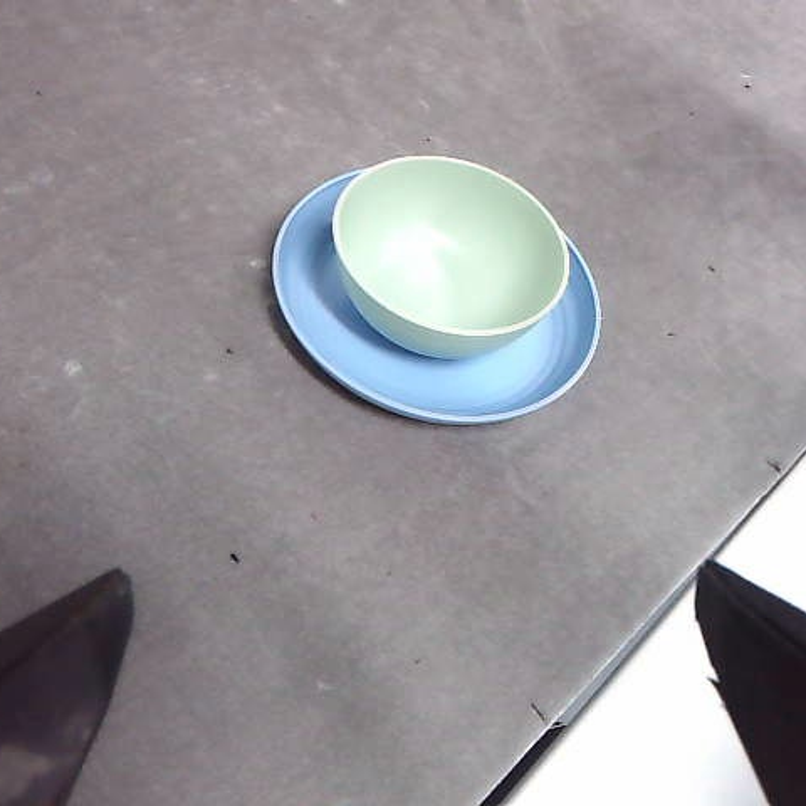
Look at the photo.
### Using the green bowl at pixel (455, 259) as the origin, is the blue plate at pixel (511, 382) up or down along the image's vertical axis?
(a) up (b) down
(b) down

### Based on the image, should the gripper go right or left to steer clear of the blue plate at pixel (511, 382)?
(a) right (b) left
(b) left

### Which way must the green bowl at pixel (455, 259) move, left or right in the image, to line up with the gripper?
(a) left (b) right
(a) left

